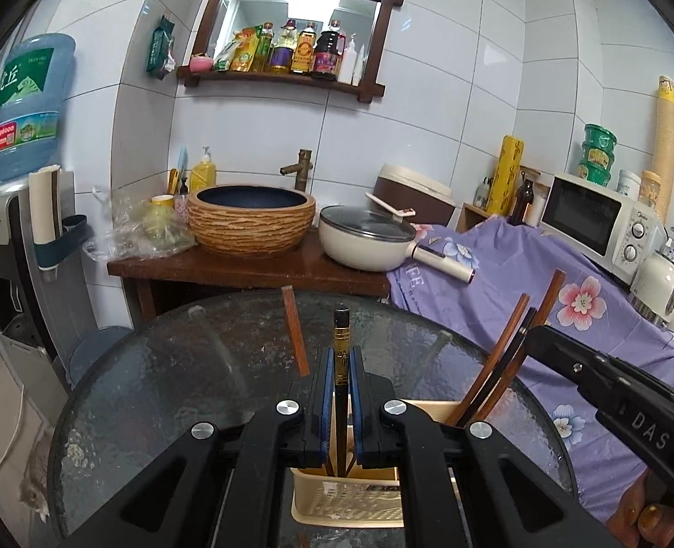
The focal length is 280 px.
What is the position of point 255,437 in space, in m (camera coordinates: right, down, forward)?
(-0.023, 0.045, 0.064)

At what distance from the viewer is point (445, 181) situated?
111.0cm

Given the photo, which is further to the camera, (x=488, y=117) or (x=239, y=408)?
(x=488, y=117)

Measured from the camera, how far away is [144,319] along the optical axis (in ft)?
2.219

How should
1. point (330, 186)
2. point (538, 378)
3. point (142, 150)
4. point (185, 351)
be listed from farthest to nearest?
1. point (330, 186)
2. point (142, 150)
3. point (538, 378)
4. point (185, 351)

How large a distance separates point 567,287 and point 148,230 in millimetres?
1212

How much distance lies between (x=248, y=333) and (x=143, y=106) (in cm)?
76.8

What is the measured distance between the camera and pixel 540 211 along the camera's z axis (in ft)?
2.695

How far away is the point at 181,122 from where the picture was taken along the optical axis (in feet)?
2.696

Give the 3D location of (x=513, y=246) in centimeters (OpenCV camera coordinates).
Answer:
(62.1, -10.3, 83.0)

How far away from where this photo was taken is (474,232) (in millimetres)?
976

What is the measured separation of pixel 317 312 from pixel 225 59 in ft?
2.926

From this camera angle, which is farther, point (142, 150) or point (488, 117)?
point (488, 117)

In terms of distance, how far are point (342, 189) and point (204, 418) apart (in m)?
0.952

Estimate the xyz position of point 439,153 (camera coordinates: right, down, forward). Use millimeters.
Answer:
(433, -519, 1047)

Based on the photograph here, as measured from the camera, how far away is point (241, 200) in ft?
2.902

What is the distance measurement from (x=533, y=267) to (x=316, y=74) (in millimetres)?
958

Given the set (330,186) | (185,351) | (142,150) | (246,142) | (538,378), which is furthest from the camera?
(330,186)

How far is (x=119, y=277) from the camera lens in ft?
2.128

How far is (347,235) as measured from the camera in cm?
69.2

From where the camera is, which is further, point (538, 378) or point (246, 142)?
point (246, 142)

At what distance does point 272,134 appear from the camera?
0.921 meters

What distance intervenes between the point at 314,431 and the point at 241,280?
2.039 feet
